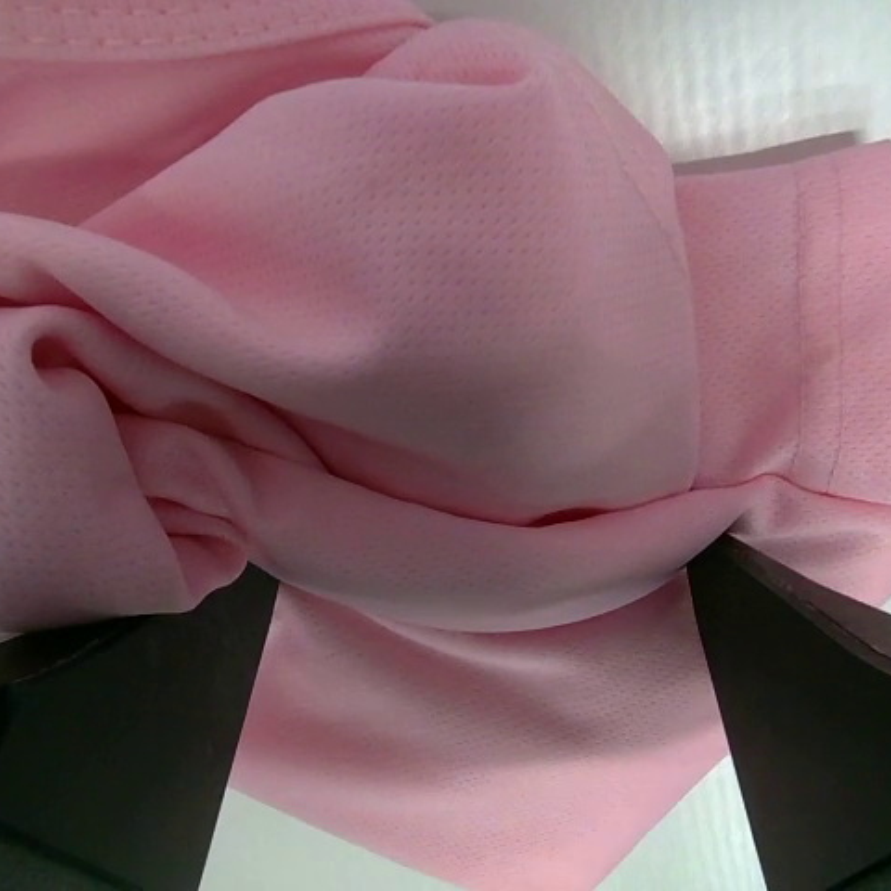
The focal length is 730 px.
Which direction, left or right, aligns the end effector with the light pink cloth t-shirt at (329, 292)?
left
From where this photo was taken, how far away is the light pink cloth t-shirt at (329, 292)?
0.098 m
